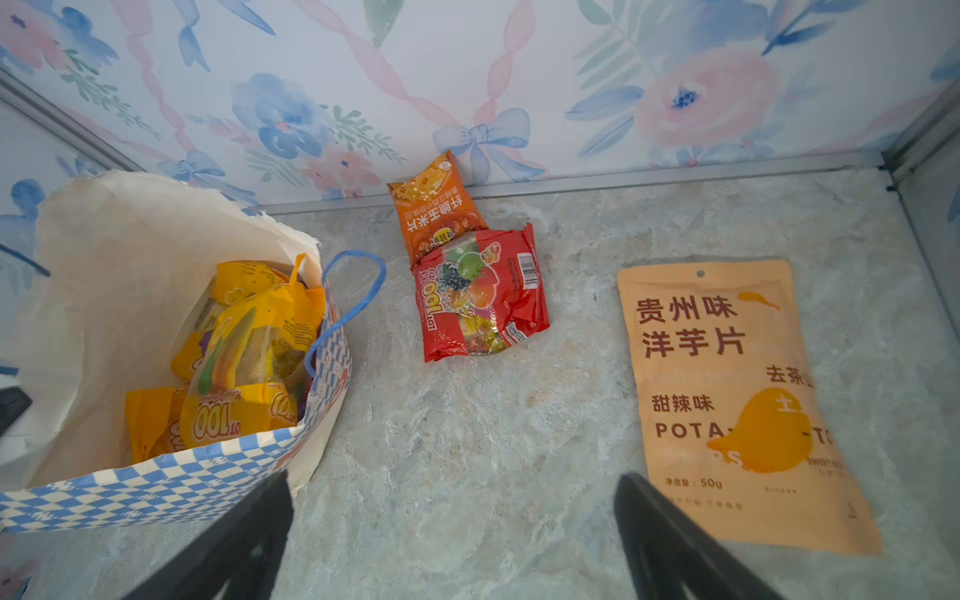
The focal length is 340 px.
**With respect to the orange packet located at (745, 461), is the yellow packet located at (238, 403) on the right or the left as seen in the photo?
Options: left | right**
left

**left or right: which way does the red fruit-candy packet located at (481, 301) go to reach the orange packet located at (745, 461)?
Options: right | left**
right

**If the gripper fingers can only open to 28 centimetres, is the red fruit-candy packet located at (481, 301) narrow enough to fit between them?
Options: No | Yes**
Yes

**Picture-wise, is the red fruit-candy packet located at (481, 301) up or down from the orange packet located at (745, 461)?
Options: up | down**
up

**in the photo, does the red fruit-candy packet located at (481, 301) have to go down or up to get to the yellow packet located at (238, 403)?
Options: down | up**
down

